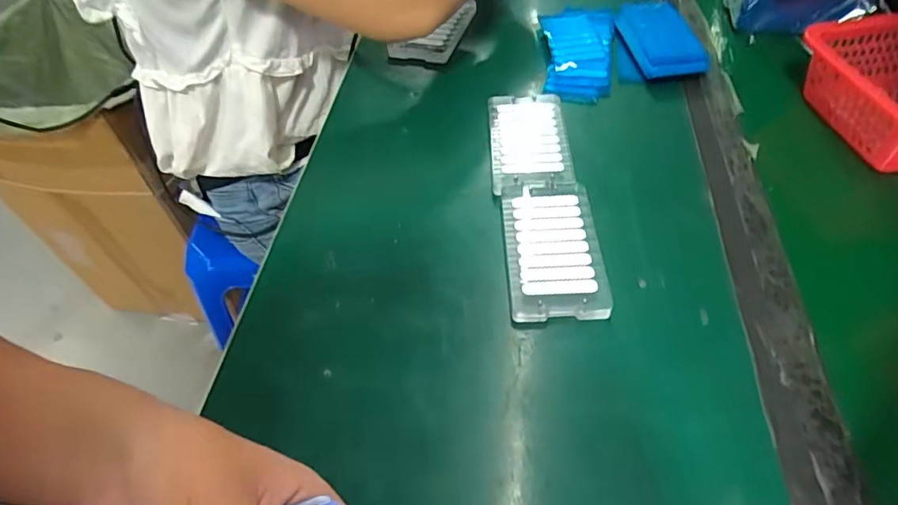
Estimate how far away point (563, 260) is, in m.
0.397
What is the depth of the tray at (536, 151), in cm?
47.7
